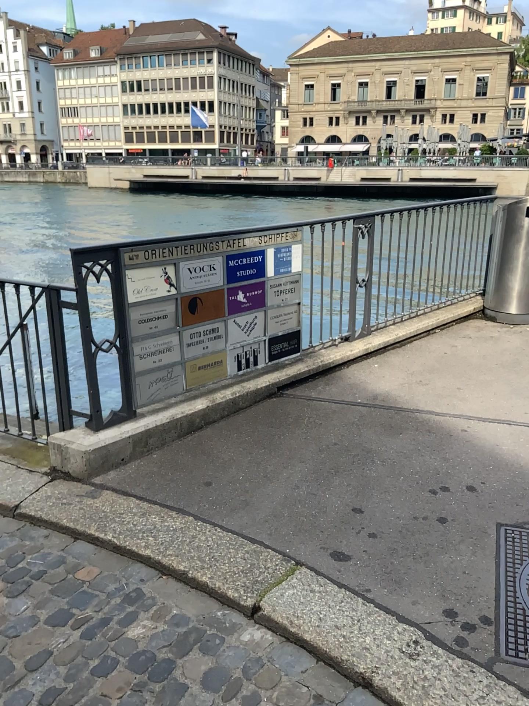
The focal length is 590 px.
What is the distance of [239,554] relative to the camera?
2484mm

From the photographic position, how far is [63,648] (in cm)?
206

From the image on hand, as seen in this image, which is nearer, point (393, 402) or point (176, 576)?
point (176, 576)

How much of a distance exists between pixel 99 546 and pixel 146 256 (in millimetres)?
1502

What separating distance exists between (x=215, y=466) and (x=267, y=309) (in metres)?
1.24

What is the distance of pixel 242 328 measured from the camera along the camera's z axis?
3.83 m

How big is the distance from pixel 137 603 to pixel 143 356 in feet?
4.75

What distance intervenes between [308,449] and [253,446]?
0.31 metres

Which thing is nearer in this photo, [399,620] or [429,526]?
[399,620]

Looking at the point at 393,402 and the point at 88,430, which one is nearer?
the point at 88,430

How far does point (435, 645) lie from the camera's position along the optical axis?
1.98m

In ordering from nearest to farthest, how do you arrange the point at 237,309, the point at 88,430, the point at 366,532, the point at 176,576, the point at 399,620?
the point at 399,620, the point at 176,576, the point at 366,532, the point at 88,430, the point at 237,309

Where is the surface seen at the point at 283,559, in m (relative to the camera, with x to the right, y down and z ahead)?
(0.08, 0.89, 2.44)

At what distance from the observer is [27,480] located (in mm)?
3143

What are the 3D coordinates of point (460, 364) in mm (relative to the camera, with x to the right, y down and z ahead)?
(1487, 142, 4453)

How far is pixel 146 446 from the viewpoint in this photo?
11.0 feet

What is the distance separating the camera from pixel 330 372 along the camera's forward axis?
172 inches

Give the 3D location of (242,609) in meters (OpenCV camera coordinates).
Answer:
(-0.08, 1.00, 2.23)

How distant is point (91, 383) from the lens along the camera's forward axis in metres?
3.15

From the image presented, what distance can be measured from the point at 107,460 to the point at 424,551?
68.0 inches

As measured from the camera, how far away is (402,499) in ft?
9.23

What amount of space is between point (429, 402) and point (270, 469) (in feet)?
4.21

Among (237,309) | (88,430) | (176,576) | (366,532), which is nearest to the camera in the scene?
(176,576)
